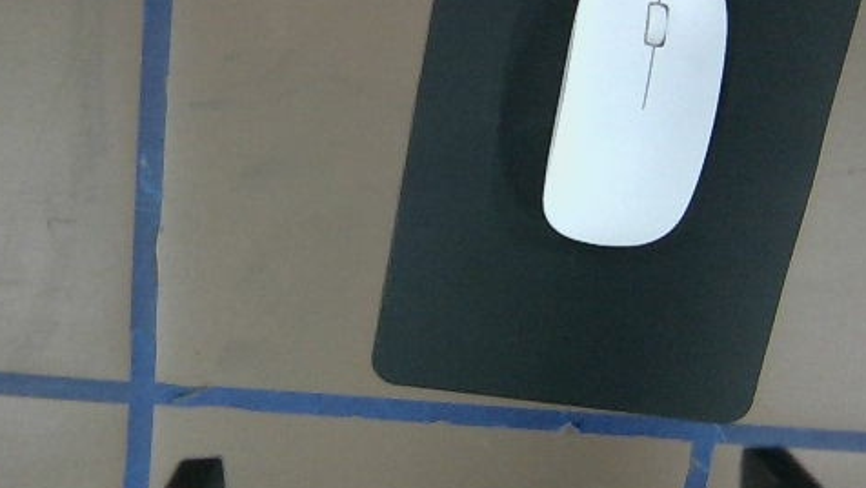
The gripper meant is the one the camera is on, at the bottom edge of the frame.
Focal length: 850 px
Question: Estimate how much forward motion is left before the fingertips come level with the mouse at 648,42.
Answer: About 15.2 cm, forward only.

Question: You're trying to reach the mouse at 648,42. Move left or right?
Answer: I'd say right.

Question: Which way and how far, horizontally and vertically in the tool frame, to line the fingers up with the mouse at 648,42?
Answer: Move 7.1 cm right and 8.5 cm up.

